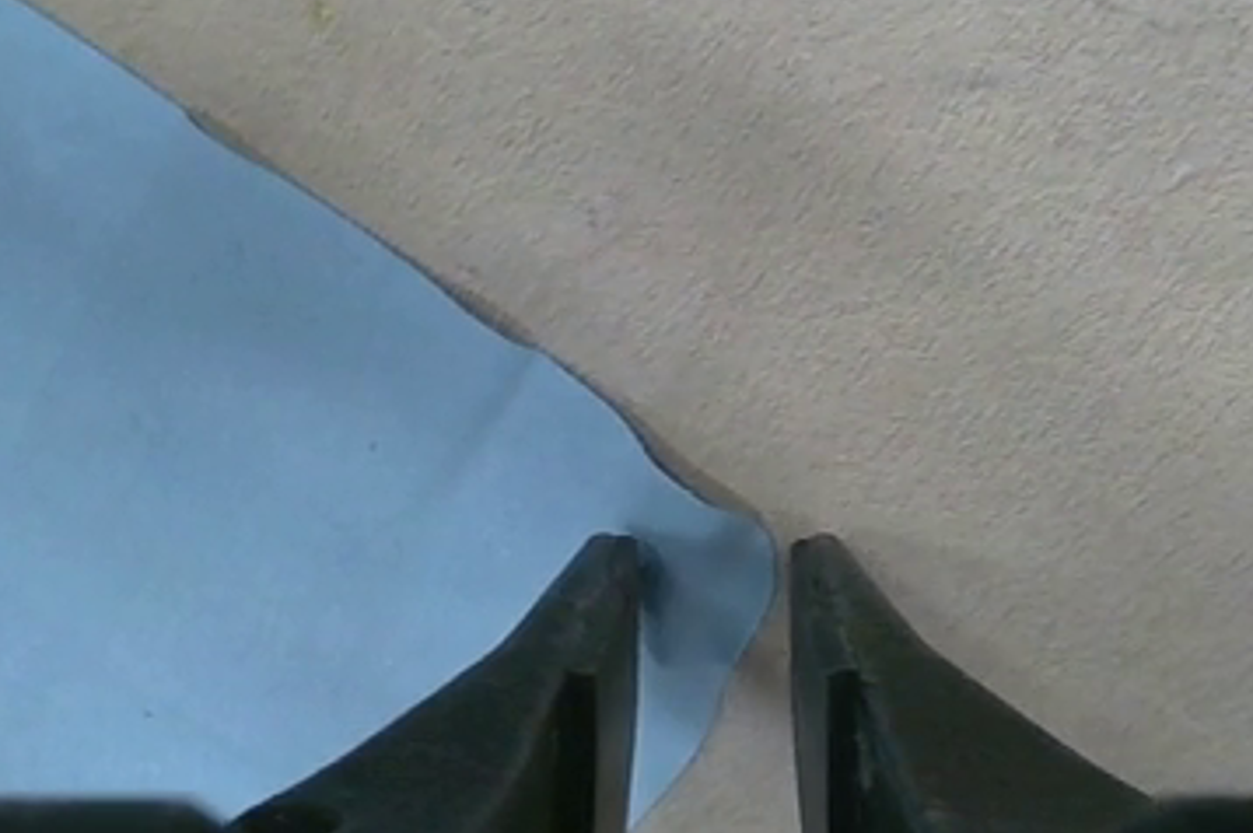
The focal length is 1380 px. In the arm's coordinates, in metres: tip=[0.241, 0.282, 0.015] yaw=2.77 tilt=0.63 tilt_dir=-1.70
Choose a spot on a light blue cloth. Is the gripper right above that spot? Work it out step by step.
Light blue cloth: at (36, 453)
Spot straight below the gripper: (720, 547)
Gap right in the picture: about -0.084 m
Gap up in the picture: about 0.007 m
Picture right, in the arm's axes = (cos(yaw), sin(yaw)) = (cos(2.77), sin(2.77)) = (-0.932, 0.363)
Picture up, in the arm's axes = (-sin(yaw), cos(yaw)) = (-0.363, -0.932)
Move = gap right * picture right + gap up * picture up = -0.084 * (-0.932, 0.363) + 0.007 * (-0.363, -0.932) = (0.076, -0.037) m
Target = tip + move = (0.241, 0.282) + (0.076, -0.037) = (0.317, 0.245) m
Distance to move = sqrt(0.076^2 + (-0.037)^2) = 0.085 m
Lined up (within 0.02 m)? 0.085 >= 0.02, so no
